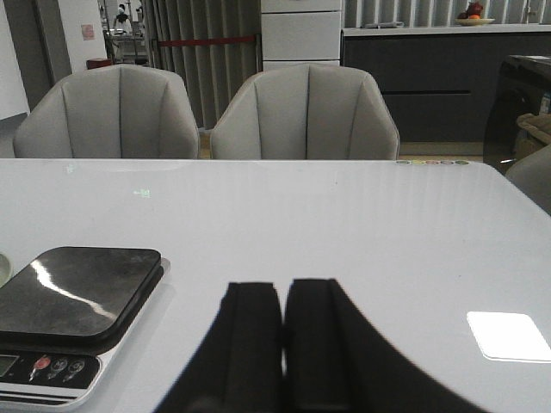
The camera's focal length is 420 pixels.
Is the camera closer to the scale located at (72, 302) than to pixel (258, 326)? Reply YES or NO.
NO
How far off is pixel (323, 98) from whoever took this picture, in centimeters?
112.5 centimeters
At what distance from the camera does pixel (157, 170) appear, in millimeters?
845 millimeters
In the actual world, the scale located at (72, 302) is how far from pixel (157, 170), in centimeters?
48.6 centimeters
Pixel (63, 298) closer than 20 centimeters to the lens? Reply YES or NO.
NO
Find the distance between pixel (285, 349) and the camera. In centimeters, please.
8.9 centimeters
